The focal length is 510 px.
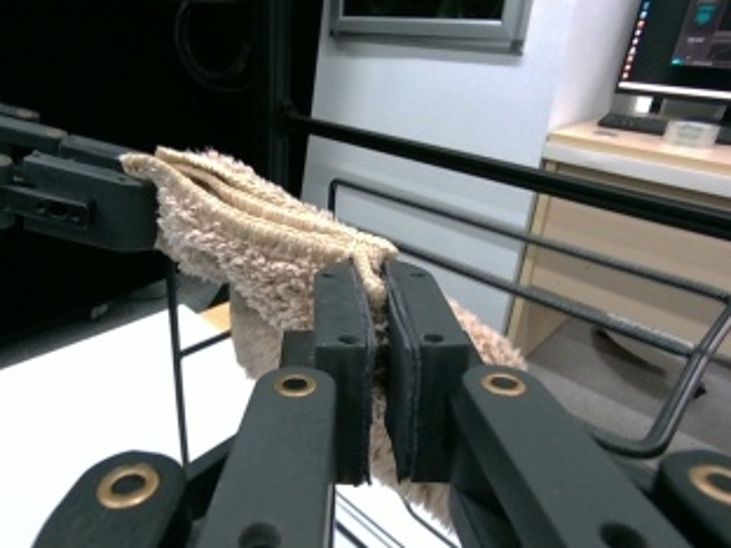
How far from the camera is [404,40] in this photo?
1.421 metres

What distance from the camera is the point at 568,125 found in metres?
1.347

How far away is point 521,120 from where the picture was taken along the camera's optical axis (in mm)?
1282

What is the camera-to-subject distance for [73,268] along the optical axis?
149.8 centimetres

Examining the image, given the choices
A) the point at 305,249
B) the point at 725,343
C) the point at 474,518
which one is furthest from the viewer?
the point at 725,343

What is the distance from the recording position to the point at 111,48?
1.208m

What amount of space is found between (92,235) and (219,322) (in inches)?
19.44

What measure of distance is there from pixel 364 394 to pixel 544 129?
51.40 inches

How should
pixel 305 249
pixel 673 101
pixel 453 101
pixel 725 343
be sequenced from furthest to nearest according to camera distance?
1. pixel 673 101
2. pixel 453 101
3. pixel 725 343
4. pixel 305 249

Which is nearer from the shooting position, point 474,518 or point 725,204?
point 474,518

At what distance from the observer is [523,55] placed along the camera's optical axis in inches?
48.59

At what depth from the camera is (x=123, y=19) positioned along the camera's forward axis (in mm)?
1208

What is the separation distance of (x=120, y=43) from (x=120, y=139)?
0.781 ft

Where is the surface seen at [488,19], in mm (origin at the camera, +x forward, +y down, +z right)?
(1252, -616, 295)

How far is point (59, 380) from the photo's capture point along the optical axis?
495 millimetres

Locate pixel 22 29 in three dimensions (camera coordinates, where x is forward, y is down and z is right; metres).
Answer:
(1.053, -0.540, -0.756)

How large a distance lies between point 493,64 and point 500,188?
12.48 inches

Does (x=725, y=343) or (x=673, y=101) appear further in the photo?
(x=673, y=101)

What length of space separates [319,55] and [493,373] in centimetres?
171.9

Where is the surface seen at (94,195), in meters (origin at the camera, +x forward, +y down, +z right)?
(0.149, -0.024, -0.083)

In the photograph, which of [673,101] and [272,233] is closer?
[272,233]

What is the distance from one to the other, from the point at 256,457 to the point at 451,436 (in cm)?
3.4

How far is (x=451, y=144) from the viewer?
1.420m
